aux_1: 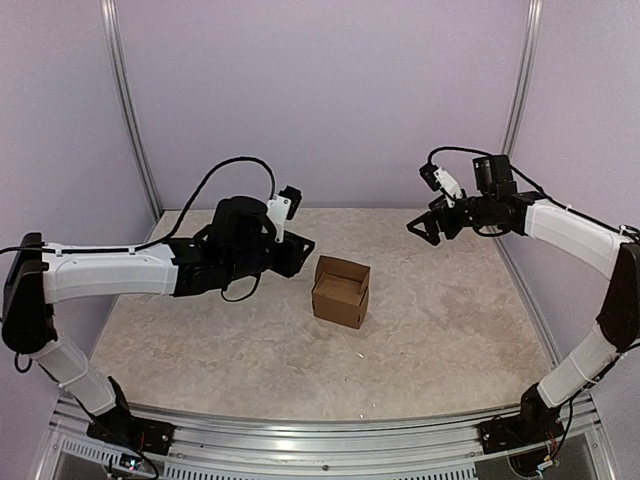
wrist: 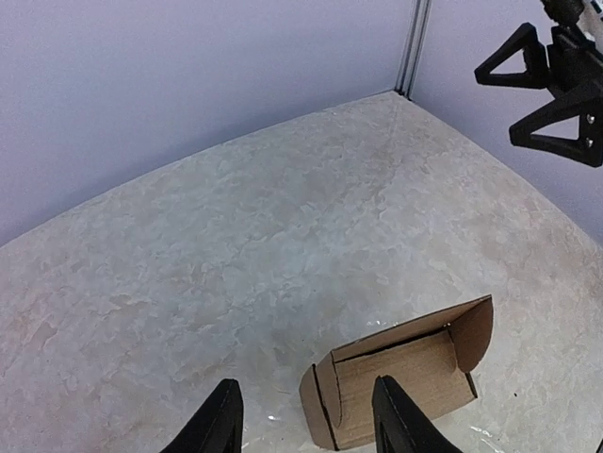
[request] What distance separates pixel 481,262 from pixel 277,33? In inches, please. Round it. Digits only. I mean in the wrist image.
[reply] 18
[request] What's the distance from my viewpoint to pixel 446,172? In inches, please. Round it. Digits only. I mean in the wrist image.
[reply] 20
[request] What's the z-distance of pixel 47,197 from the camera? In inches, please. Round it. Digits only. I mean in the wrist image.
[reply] 16
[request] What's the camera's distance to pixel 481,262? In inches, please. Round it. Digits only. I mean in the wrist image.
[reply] 16
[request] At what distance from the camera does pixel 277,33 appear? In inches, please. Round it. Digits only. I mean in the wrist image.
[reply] 19
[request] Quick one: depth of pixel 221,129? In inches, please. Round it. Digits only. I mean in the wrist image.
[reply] 21
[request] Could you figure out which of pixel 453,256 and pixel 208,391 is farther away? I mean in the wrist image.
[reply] pixel 453,256
